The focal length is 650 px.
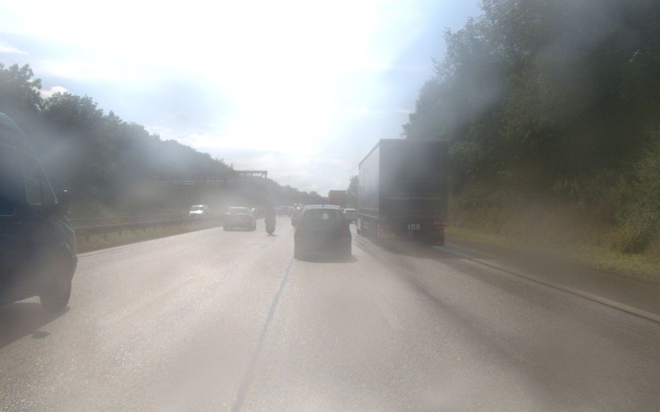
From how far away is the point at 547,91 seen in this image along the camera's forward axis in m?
30.6

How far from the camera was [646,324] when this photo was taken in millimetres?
8787

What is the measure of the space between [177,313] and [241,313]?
956mm

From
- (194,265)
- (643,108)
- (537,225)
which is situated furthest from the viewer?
(537,225)

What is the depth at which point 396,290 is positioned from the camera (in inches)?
466

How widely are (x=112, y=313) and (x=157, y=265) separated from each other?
777 centimetres

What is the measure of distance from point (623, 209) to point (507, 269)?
10.9 m

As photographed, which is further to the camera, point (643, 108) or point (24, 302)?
point (643, 108)

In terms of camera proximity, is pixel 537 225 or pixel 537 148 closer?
pixel 537 225

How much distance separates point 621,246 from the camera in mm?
23138

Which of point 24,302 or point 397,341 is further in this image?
point 24,302

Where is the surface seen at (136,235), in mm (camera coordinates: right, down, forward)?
(-8384, 1235, 27946)

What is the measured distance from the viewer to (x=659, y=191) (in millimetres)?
21027

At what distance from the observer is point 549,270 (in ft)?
53.9

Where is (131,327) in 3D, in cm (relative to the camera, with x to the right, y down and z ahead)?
(-252, 147, 822)

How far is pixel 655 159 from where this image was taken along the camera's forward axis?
68.5ft

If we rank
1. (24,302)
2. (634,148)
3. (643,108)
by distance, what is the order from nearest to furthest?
(24,302)
(634,148)
(643,108)

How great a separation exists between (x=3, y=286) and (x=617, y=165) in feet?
98.4

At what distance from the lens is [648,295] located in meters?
11.9

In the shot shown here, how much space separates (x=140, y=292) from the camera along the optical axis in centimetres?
1153

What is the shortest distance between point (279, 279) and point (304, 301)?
11.6 feet

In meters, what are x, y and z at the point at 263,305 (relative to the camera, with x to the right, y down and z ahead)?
(-1.08, 1.52, 10.38)

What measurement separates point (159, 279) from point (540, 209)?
25891 mm
